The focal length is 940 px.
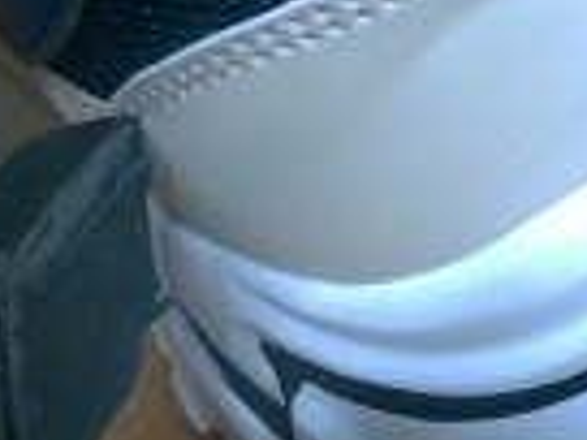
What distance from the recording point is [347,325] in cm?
11.5

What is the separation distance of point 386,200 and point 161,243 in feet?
0.111

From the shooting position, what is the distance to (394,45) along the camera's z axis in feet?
0.332

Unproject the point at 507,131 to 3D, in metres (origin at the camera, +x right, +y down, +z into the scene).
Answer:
(0.025, -0.010, 0.106)

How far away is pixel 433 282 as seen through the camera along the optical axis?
11.2cm

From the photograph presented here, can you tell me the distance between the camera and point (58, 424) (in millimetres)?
83

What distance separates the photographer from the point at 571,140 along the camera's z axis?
107mm

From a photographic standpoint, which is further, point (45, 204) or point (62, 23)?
point (62, 23)

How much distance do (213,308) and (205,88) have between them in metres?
0.031

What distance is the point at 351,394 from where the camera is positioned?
0.117 meters

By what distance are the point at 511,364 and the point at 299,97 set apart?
40 millimetres

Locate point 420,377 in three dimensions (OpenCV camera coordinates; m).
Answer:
(0.016, 0.019, 0.113)

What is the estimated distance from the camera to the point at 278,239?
116mm

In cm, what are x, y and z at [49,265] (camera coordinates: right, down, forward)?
(-2.0, 0.4, 8.1)

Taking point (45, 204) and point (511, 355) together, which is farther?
point (511, 355)

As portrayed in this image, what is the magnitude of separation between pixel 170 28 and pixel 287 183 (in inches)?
0.88

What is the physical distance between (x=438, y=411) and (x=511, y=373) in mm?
10

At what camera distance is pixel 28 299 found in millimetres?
78

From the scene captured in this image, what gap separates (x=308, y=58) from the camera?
10.3 cm

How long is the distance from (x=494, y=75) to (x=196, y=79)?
0.034 metres
